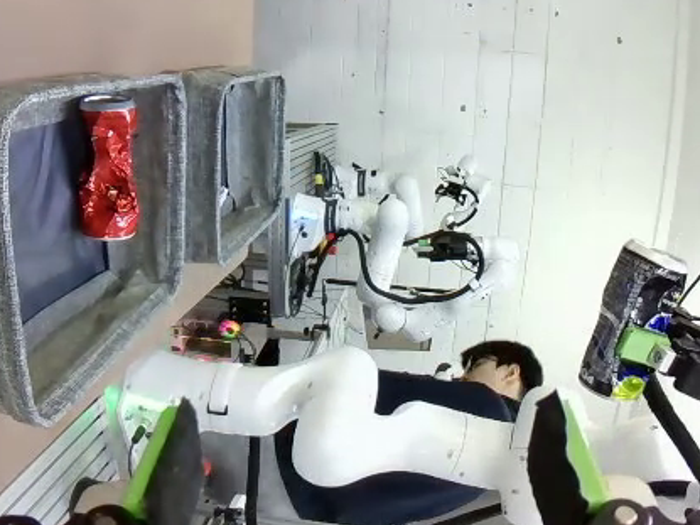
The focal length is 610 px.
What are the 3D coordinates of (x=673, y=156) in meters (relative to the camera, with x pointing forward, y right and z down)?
(3.186, 1.884, -0.609)

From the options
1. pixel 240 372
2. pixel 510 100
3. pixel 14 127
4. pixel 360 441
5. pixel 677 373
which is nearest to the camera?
pixel 677 373

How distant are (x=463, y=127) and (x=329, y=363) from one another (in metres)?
2.717

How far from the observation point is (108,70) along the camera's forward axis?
0.551 m

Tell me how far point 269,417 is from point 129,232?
1.494 feet

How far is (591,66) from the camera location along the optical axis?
10.500ft

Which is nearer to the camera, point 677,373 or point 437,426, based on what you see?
point 677,373

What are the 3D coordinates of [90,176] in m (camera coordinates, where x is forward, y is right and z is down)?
(0.502, -0.228, -0.075)

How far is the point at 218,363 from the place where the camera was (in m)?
0.953

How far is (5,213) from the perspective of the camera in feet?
0.998

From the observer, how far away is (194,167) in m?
0.661

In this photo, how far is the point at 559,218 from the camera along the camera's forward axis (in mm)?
3451

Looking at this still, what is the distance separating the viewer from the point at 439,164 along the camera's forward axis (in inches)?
137.16

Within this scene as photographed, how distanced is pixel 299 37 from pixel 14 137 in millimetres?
3243

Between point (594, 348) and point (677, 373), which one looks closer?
point (677, 373)

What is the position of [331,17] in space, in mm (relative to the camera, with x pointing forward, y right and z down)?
(3365, -101, -1418)

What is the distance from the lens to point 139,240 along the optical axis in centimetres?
60.4

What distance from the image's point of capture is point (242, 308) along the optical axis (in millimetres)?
2158

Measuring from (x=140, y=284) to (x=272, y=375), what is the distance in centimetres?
38.5

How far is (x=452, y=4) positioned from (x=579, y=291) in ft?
6.057

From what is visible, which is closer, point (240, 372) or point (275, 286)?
point (240, 372)

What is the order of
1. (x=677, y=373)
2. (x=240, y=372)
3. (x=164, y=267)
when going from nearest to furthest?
(x=677, y=373), (x=164, y=267), (x=240, y=372)

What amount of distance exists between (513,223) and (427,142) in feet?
2.261
